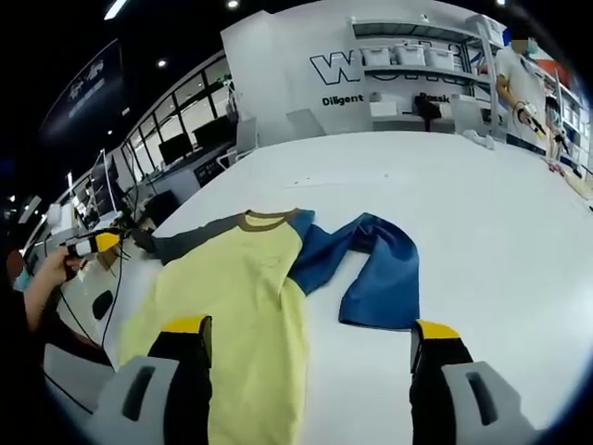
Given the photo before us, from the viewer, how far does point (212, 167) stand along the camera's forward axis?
204.6 cm

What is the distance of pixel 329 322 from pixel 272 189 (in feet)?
1.29

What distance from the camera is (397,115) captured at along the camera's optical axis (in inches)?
60.60

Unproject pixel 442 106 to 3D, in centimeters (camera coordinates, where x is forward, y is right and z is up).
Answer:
(135.4, 141.6, 132.5)

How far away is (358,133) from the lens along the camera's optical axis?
2.857ft

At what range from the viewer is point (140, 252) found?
44.0 cm

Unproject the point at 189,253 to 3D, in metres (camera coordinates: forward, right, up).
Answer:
(0.353, -0.246, -0.044)

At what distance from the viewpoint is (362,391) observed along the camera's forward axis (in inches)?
5.00

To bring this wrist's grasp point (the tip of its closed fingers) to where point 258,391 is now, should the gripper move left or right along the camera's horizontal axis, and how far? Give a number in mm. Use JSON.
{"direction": "left", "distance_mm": 58}

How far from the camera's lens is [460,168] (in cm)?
40.4

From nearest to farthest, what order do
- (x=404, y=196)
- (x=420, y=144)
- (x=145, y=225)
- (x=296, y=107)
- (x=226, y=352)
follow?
(x=226, y=352) < (x=404, y=196) < (x=420, y=144) < (x=296, y=107) < (x=145, y=225)

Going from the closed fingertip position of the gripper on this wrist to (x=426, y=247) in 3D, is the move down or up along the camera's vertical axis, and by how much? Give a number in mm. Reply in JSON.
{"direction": "up", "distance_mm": 33}

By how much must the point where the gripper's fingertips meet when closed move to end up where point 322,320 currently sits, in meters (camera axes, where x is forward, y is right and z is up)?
(0.072, 0.006, -0.041)

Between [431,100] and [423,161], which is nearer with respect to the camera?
[423,161]

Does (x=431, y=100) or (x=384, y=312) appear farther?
(x=431, y=100)

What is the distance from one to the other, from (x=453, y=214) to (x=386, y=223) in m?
0.14

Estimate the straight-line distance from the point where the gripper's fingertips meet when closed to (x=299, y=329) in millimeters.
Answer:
78

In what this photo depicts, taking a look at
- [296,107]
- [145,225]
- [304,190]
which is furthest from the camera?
[145,225]

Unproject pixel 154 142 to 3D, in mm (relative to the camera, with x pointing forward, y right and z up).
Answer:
(3480, -3956, 2332)

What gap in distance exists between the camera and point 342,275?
243mm

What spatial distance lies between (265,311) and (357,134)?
0.92 meters

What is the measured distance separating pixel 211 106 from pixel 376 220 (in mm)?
3927

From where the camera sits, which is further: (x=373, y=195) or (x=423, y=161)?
(x=423, y=161)

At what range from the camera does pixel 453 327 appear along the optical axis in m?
0.14

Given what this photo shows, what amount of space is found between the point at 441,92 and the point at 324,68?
1547 mm

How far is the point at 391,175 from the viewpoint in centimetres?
43.2

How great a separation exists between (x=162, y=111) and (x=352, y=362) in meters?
5.23
